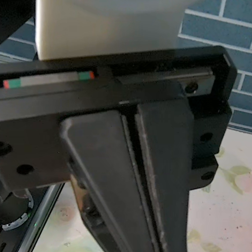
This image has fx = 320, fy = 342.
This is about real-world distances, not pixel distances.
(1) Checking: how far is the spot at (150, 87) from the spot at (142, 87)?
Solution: 0.3cm
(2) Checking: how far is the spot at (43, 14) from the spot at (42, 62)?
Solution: 1.8cm
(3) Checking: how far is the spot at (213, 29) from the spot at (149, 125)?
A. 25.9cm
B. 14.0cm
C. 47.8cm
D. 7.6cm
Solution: C.
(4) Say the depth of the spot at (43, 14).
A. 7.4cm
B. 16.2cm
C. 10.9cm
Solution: C.
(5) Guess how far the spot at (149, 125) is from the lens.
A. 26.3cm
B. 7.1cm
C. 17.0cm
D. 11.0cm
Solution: D.
